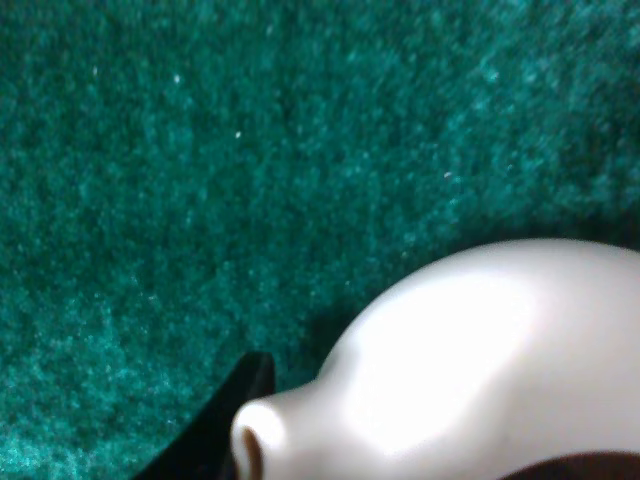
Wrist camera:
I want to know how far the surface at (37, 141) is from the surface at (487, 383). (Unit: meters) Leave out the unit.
0.102
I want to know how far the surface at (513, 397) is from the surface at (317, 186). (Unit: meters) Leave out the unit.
0.057
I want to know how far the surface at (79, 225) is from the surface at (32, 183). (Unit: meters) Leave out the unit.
0.013
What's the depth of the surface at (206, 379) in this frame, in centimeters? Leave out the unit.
15.2
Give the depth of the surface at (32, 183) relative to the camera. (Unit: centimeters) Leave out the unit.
13.4
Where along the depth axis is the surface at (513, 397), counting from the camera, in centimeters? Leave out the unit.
10.2
